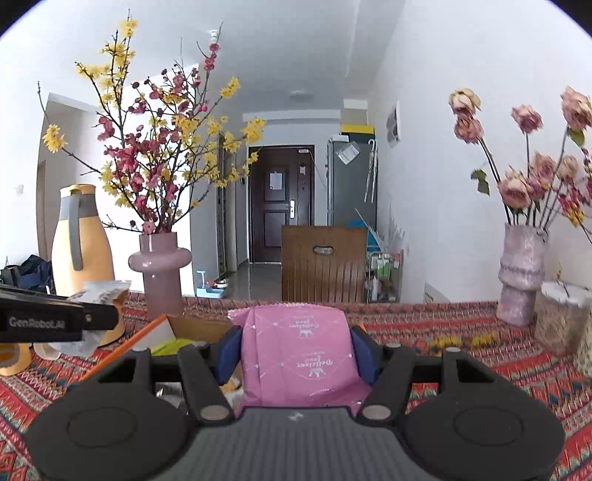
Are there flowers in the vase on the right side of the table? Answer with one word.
Yes
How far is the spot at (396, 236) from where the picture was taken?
86.0 inches
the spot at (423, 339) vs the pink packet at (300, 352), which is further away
the spot at (423, 339)
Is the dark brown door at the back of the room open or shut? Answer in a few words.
It is shut.
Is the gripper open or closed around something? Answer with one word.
Closed
